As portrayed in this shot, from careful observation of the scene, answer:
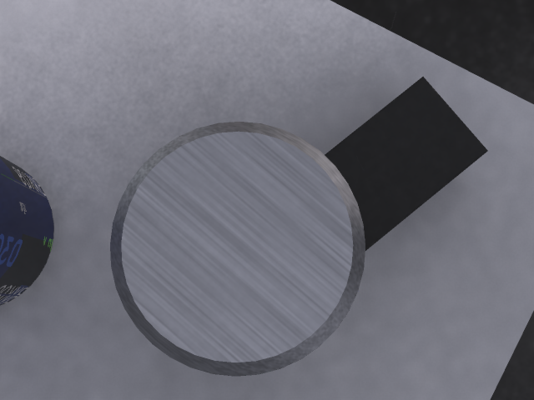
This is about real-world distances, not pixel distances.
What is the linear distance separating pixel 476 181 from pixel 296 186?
13.9 cm

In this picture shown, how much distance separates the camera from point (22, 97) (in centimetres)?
33.5

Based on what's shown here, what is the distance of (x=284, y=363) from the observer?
0.213m

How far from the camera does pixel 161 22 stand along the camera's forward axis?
1.117 feet

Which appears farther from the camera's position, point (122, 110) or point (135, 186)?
point (122, 110)

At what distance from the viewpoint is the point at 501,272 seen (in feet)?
1.059

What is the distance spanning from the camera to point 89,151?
1.088 feet

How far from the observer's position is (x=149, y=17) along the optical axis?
1.118 feet

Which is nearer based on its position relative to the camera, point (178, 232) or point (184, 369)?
point (178, 232)

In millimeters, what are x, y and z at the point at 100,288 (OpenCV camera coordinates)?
(-71, 38, 322)

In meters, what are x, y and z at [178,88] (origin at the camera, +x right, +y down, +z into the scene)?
(-0.039, -0.049, 0.336)

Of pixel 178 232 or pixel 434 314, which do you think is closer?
pixel 178 232

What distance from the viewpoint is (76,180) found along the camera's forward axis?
0.330m

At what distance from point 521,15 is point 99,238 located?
33.8 centimetres

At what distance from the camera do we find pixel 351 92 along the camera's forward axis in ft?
1.100

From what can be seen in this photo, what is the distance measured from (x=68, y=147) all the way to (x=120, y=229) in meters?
0.128

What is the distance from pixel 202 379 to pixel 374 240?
0.096 m
